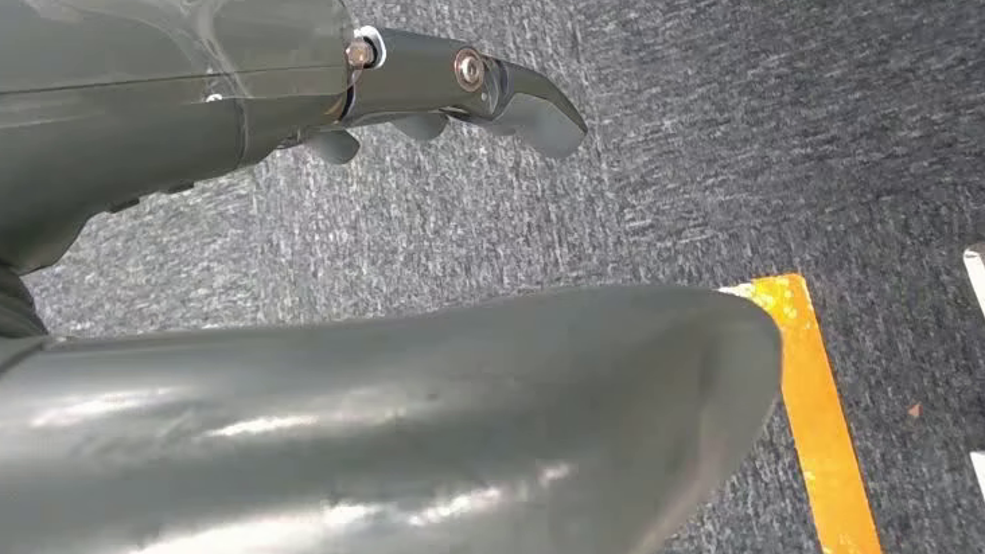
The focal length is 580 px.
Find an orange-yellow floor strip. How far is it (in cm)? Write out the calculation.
Location: (838, 502)
Endpoints: (799, 452), (850, 436)
Size in pixels = sqrt((850 - 799)^2 + (452 - 436)^2) = 53 px
True size ≈ 4.6 cm
Distance = focal length * true size / size in pixels = 580 * 4.6 / 53 = 50.3 cm
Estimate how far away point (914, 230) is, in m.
0.532
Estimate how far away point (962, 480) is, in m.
0.494
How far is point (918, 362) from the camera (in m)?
0.516
